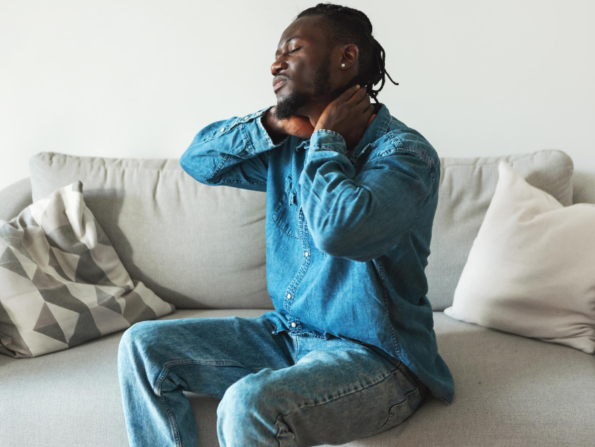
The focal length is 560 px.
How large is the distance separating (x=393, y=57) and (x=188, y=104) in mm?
783

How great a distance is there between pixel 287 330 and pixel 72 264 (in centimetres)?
79

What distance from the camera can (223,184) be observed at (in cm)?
149

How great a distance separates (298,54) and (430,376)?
2.40 ft

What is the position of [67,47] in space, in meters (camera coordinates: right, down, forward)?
(-0.88, -0.68, 2.16)

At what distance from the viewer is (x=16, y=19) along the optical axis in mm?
2164

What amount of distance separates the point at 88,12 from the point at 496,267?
1.73 metres

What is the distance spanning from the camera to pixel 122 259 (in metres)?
1.86

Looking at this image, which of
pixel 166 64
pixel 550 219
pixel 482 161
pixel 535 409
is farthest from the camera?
pixel 166 64

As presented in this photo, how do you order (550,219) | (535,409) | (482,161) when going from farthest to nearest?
(482,161) → (550,219) → (535,409)

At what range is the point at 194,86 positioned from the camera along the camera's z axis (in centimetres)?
212

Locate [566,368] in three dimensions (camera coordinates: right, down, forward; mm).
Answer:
(652, 350, 1339)

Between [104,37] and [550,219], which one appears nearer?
[550,219]

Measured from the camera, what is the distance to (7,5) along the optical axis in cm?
216

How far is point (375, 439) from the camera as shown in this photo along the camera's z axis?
113 cm

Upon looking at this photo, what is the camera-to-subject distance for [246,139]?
135 cm

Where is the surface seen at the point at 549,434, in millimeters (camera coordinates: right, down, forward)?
(523, 437, 1146)

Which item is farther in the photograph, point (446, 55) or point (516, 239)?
point (446, 55)

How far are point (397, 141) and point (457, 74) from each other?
3.30 ft

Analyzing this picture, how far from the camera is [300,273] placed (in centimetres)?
128

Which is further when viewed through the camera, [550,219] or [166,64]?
[166,64]

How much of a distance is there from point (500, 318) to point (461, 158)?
0.57 meters

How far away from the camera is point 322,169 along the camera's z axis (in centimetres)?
104
